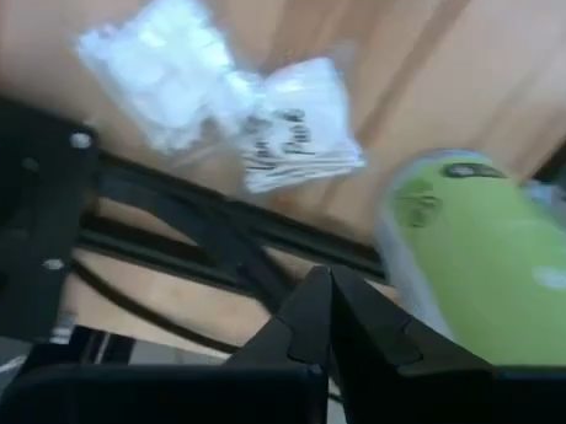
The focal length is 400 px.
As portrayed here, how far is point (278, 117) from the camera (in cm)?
24.5

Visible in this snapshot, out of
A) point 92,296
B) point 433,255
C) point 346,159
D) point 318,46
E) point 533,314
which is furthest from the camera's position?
point 92,296

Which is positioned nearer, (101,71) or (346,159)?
(101,71)

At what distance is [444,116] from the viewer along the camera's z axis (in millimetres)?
270

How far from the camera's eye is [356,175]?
29.3 cm

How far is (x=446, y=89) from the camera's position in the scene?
10.22 inches

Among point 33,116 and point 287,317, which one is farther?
point 33,116

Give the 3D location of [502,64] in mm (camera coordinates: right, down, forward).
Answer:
(143, -96, 252)

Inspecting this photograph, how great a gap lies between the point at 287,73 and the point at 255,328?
24.1 centimetres

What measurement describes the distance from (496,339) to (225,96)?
0.185 metres

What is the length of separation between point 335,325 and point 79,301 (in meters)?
0.319

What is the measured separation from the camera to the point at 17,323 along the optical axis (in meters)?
0.323

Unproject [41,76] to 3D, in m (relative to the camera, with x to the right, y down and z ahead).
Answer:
(-0.146, -0.082, 0.245)

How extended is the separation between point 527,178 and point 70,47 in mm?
328

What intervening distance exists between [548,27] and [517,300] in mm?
182

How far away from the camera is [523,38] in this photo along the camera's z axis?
24.4 centimetres

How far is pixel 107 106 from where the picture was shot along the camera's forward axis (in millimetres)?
256

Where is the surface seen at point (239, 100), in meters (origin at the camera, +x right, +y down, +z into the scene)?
(-0.025, -0.066, 0.235)

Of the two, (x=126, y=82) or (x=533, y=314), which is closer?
(x=533, y=314)

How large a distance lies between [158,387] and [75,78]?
260 millimetres

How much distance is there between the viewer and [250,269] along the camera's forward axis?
9.97 inches

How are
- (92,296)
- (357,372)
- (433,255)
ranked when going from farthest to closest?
(92,296) → (433,255) → (357,372)

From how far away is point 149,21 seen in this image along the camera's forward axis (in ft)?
0.696
